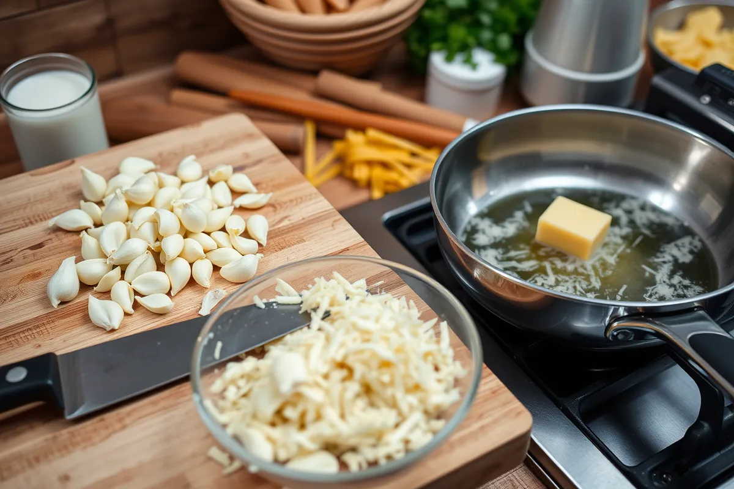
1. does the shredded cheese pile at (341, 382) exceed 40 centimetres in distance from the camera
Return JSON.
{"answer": true}
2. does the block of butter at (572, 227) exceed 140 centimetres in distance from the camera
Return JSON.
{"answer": false}
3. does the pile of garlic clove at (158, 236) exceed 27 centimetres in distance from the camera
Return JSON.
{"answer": true}
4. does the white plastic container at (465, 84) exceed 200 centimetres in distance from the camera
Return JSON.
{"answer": false}
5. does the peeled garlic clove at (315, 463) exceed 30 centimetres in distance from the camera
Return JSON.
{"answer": true}
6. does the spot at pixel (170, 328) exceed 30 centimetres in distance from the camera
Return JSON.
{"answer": true}
